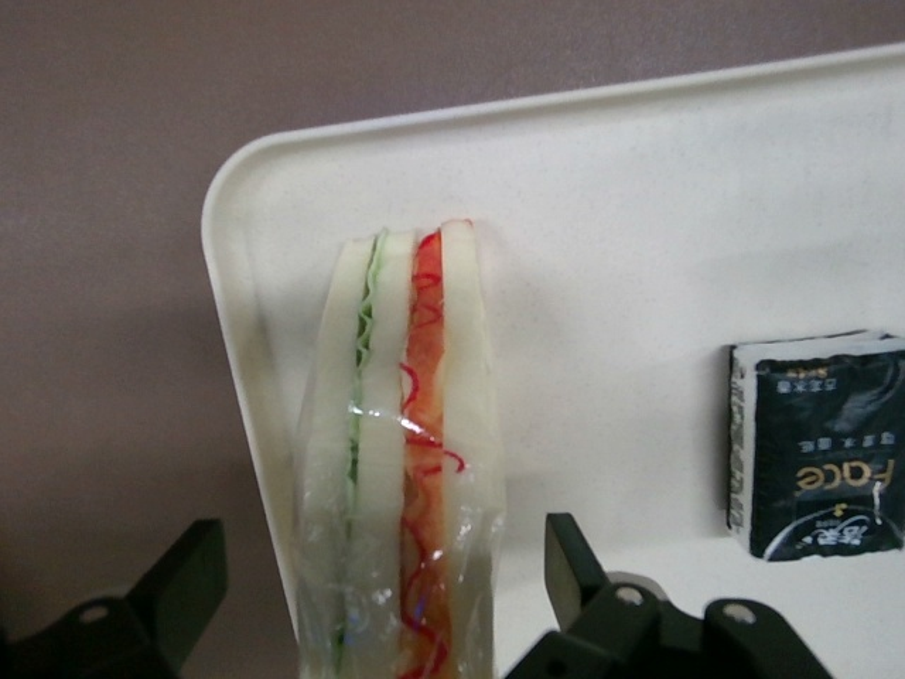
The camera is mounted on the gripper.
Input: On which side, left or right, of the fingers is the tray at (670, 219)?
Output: I'd say right.
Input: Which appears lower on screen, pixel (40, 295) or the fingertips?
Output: In the shot, the fingertips appear lower than pixel (40, 295).
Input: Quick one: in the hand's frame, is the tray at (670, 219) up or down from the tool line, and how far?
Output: Move 9.1 cm up.
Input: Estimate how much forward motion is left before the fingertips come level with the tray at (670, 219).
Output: Roughly 4.2 cm.
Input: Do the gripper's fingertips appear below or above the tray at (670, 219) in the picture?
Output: The gripper's fingertips appear below the tray at (670, 219) in the picture.
